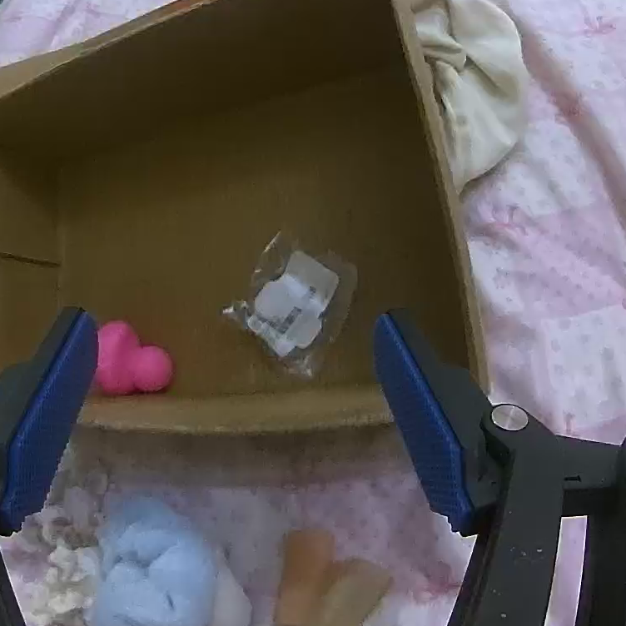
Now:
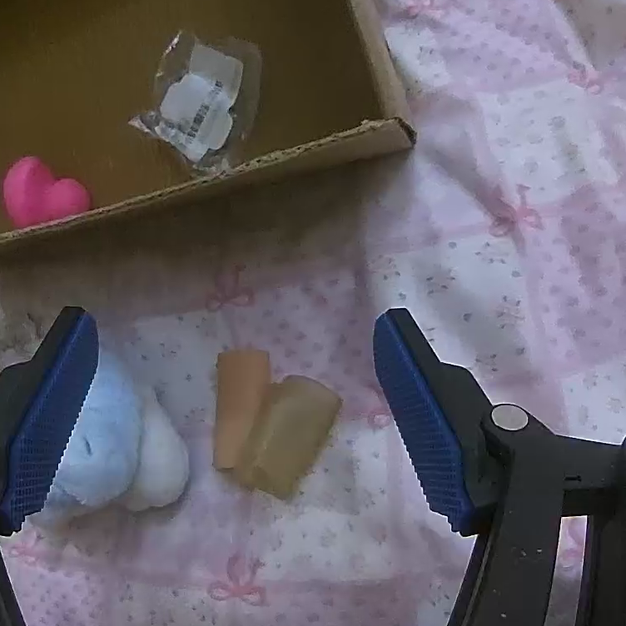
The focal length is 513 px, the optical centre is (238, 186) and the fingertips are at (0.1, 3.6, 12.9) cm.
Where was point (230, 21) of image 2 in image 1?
[329, 228]
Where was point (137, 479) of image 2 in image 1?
out of view
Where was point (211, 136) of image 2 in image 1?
[299, 336]
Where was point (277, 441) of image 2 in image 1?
[337, 612]
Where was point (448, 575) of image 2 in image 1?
out of view
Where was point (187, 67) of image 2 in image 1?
[284, 269]
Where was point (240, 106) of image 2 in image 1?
[330, 312]
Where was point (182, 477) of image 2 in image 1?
out of view
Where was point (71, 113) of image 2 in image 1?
[160, 282]
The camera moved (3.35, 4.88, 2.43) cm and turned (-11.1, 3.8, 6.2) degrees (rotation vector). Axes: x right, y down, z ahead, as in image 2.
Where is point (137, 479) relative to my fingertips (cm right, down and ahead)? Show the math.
In image 1: out of view, so can't triangulate
Depth ≈ 17.6 cm
Right of the camera ≈ -4.0 cm
Down from the camera ≈ 11.5 cm
Offset = (right, down, depth) − fingertips = (-4.0, 11.5, 17.6) − (0.1, 3.6, 12.9) = (-4.1, 7.9, 4.7) cm
Would closing now pinch that exact spot? no
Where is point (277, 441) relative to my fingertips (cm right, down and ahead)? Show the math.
In image 1: (337, 612)
Lens distortion: too large to triangulate
Depth ≈ 16.9 cm
Right of the camera ≈ 1.4 cm
Down from the camera ≈ 9.2 cm
Offset = (right, down, depth) − fingertips = (1.4, 9.2, 16.9) − (0.1, 3.6, 12.9) = (1.3, 5.6, 4.0) cm
Would closing now pinch that exact spot? no
